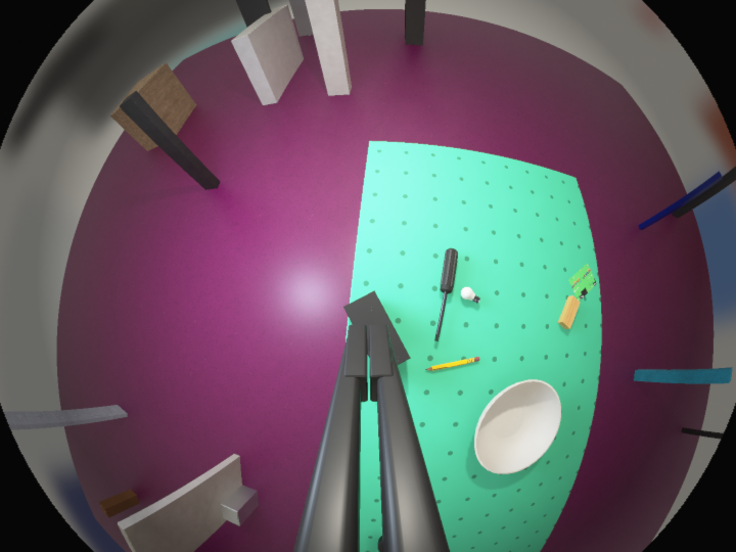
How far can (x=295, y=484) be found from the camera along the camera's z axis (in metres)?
0.866

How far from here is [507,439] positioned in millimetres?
321

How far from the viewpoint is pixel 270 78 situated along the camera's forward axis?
1282 millimetres

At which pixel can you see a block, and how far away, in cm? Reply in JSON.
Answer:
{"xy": [568, 312], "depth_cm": 35.5}

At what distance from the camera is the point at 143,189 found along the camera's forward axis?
56.75 inches

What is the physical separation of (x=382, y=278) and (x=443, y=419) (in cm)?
26.9

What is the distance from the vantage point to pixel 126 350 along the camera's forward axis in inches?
42.96

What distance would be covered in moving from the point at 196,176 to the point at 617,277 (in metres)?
2.783

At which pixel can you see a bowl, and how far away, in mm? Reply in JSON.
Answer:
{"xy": [517, 426], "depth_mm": 325}

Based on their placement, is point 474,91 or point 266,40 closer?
point 266,40

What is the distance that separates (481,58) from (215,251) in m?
2.937

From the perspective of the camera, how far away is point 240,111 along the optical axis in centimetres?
151.7

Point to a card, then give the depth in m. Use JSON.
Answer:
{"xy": [582, 282], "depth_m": 0.380}

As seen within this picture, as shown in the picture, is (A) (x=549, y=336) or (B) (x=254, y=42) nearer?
(A) (x=549, y=336)

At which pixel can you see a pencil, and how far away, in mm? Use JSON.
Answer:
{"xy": [454, 364], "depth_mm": 363}

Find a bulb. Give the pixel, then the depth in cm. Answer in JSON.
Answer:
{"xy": [469, 294], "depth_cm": 37.7}

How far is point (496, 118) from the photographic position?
1313 millimetres

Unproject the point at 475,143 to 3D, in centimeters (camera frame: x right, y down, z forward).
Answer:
(67.5, -82.8, 125.5)

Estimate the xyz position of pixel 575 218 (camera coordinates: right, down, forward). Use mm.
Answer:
(492, -137, 416)

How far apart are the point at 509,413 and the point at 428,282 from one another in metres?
0.288

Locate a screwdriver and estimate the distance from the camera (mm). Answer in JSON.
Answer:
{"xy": [447, 282], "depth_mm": 381}

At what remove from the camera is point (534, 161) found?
1.208 meters

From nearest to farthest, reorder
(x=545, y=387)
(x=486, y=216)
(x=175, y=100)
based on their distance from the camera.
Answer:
(x=545, y=387) → (x=486, y=216) → (x=175, y=100)
